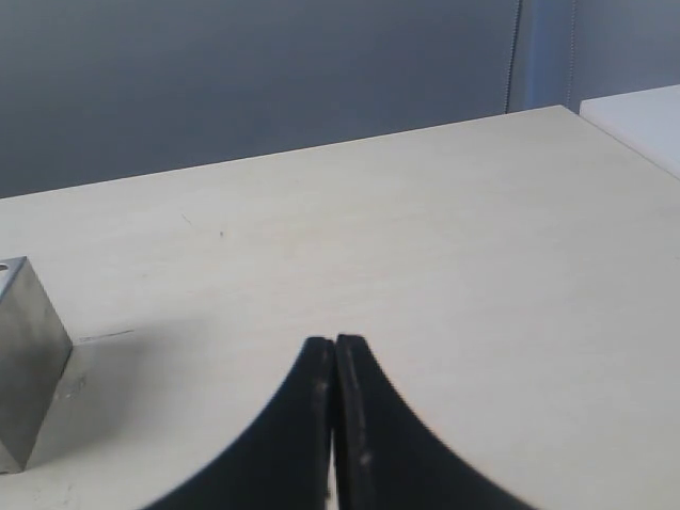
If I drew a straight line from the point at 241,30 to the point at 281,172, how long would it be?
Options: 31.8 centimetres | 14.9 centimetres | 6.9 centimetres
=> 31.8 centimetres
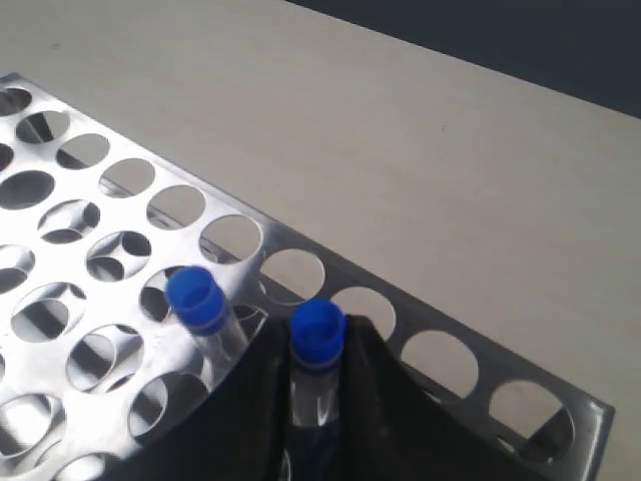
If I drew a straight line from the point at 214,191 to the point at 160,409, how long would it be?
Options: 15.8 centimetres | 7.7 centimetres
=> 7.7 centimetres
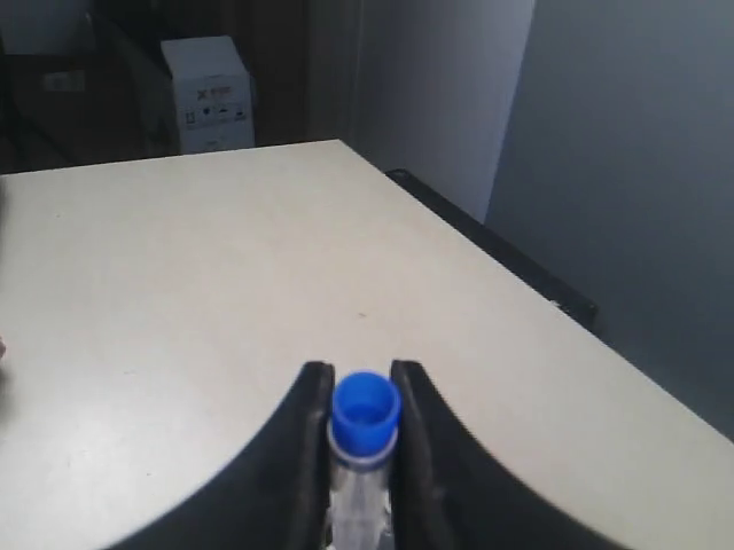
If I drew a straight line from the point at 701,424 to the point at 705,116, how long would it be?
Options: 72.4 centimetres | 20.3 centimetres | 136.7 centimetres | 38.4 centimetres
=> 38.4 centimetres
